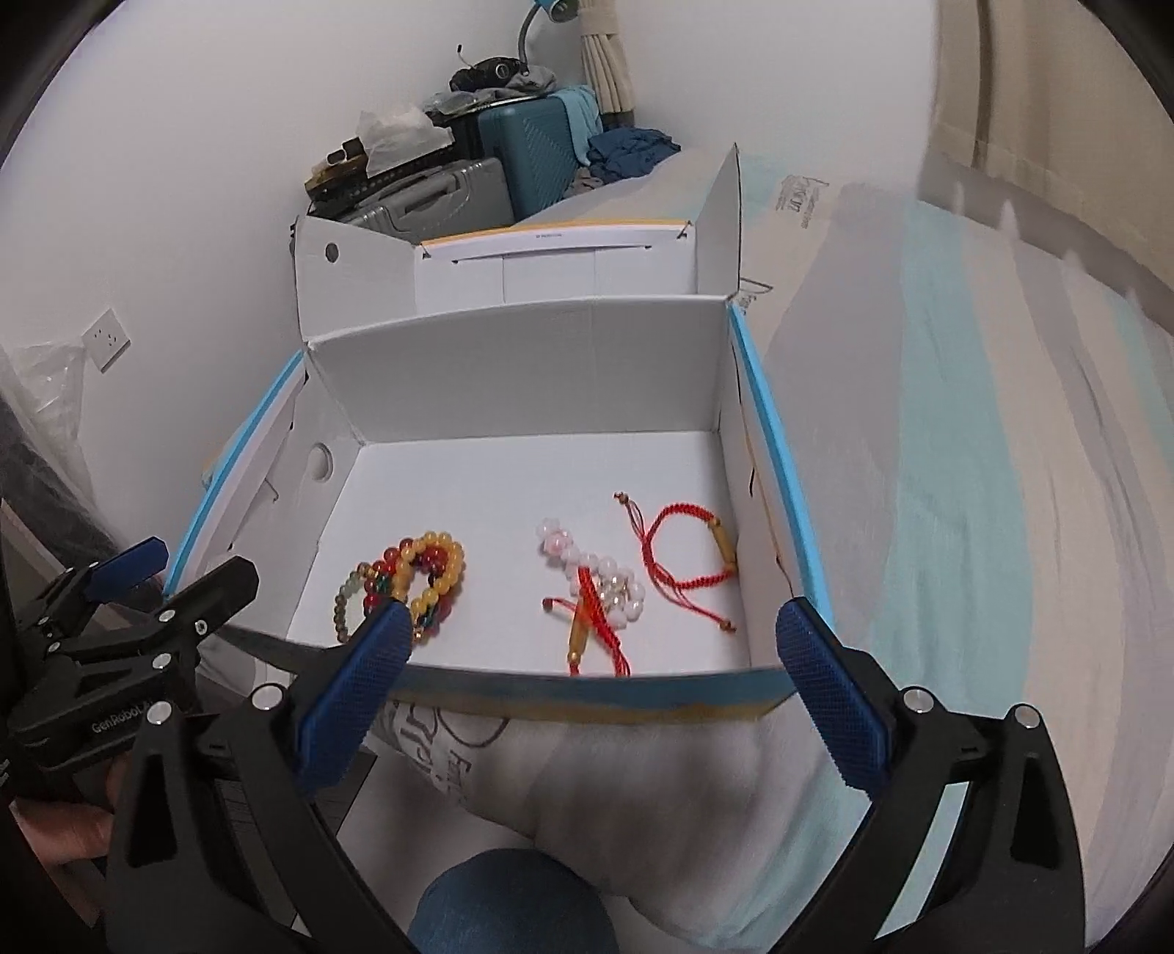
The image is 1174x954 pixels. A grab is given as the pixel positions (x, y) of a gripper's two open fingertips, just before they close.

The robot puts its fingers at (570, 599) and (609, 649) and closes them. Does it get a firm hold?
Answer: No

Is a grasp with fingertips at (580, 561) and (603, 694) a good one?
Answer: No

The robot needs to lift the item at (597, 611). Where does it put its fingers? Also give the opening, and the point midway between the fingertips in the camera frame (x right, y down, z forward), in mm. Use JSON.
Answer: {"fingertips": [[543, 597], [662, 639]], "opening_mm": 77, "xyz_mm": [0, 82, 256]}

